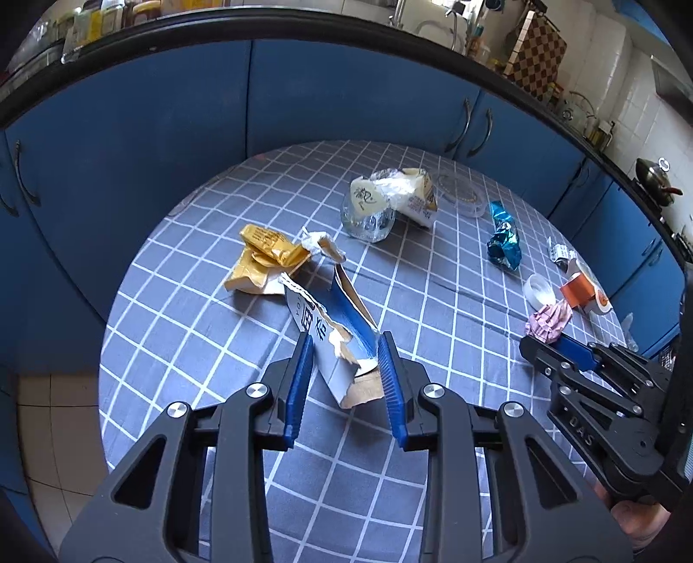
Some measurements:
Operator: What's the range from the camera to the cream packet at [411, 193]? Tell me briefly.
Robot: Close to 18.9 cm.
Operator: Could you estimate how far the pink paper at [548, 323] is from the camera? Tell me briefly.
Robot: The camera is 16.1 cm from the pink paper at [548, 323].
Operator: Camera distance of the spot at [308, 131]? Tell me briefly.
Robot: Looks like 32.0 cm.
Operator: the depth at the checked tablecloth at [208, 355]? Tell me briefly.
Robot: It's 13.4 cm away.
